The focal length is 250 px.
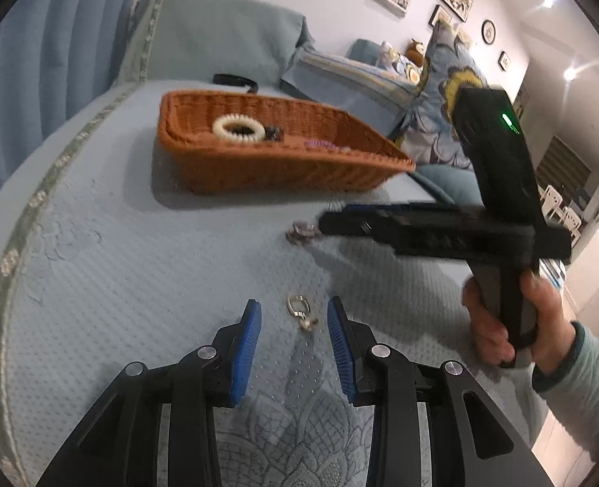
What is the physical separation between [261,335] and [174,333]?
0.050m

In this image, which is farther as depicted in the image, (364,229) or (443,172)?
(443,172)

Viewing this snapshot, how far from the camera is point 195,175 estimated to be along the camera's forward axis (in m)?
0.186

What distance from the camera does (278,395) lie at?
11.2 cm

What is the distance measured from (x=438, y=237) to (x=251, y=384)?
12.1cm

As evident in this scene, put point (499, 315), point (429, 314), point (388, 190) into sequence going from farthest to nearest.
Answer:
point (388, 190)
point (429, 314)
point (499, 315)

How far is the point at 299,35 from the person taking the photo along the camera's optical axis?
2.907ft

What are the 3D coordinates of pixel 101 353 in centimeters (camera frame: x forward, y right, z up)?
(9.1, -10.8, -6.0)

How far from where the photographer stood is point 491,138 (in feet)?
0.309

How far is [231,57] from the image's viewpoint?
0.809m

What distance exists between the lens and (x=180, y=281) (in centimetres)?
14.3

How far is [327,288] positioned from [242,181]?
118 mm

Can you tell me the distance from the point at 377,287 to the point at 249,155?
0.142 metres

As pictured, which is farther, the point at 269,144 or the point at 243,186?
the point at 243,186

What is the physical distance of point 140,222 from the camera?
16.5 cm

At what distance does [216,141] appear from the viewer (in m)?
0.160

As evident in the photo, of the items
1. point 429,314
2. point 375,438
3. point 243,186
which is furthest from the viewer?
point 243,186

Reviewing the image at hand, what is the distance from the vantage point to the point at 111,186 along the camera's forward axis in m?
0.183

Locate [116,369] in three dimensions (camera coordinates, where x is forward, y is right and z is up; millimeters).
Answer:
(90, -96, -66)

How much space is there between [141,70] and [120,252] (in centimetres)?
102.1

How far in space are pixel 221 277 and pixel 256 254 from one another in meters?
0.034

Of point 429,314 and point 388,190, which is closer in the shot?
point 429,314

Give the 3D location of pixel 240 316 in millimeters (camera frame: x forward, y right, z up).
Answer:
(139, -35, -44)
